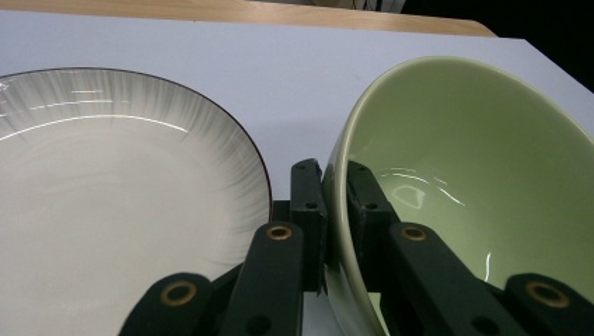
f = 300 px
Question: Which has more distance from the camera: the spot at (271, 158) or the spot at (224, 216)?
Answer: The spot at (271, 158).

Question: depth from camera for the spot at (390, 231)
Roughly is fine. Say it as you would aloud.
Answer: Sixty-five millimetres.

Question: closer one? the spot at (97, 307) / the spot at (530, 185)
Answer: The spot at (530, 185).

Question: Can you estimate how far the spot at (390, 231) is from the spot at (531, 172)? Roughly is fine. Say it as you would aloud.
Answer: Eighty-one millimetres.

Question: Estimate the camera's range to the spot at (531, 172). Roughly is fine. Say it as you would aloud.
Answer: One hundred eleven millimetres.

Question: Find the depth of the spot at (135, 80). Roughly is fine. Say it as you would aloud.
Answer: One hundred ninety-four millimetres.

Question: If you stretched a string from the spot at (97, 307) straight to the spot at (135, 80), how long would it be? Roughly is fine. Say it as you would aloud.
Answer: One hundred thirty-three millimetres.

